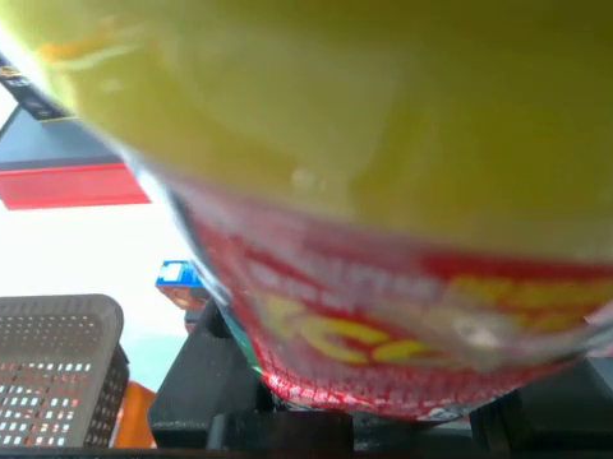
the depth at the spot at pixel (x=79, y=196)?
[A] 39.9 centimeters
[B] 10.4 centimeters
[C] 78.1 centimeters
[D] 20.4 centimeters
A
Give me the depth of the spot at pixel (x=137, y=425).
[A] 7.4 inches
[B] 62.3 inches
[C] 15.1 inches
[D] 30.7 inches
C
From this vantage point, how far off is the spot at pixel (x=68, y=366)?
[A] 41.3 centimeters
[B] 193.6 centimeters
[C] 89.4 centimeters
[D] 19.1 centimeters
A
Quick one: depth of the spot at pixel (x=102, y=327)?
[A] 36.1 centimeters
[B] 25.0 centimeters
A
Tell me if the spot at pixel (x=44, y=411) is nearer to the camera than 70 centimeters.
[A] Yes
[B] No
A
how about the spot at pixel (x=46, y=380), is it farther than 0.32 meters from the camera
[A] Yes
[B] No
A
